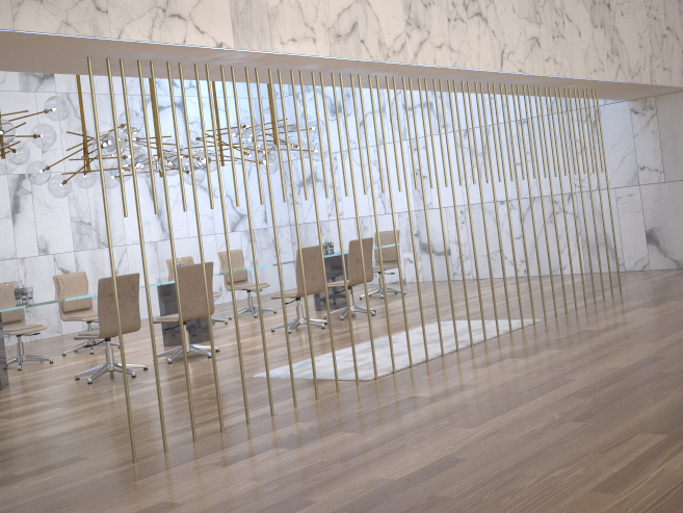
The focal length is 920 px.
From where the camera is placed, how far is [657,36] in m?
11.9

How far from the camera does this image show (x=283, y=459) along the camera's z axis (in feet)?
17.2

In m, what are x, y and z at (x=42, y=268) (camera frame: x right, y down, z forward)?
(-4.52, 0.19, 13.80)

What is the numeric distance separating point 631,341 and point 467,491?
156 inches

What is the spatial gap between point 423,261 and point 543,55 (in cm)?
715

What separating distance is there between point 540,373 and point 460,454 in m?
2.13

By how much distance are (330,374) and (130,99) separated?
29.4ft

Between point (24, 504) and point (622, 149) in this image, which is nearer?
point (24, 504)

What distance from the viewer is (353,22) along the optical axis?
276 inches

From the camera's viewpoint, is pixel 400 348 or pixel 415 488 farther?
pixel 400 348

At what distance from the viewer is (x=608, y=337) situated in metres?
8.15

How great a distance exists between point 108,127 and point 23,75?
5.49 ft

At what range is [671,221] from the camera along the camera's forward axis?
13.4 metres

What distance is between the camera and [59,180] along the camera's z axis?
1068cm

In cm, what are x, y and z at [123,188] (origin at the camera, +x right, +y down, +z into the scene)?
(-134, -41, 559)

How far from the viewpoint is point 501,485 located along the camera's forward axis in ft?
14.3

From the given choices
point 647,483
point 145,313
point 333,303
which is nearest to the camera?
point 647,483

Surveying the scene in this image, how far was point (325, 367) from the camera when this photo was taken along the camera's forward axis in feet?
26.6

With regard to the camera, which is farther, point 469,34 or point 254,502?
point 469,34

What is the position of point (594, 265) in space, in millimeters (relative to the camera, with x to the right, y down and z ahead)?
(3836, 133, 14210)

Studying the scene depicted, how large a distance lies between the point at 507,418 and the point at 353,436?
93cm

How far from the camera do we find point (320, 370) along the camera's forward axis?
8.00 metres

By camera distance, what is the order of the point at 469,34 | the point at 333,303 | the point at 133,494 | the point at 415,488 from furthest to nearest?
1. the point at 333,303
2. the point at 469,34
3. the point at 133,494
4. the point at 415,488
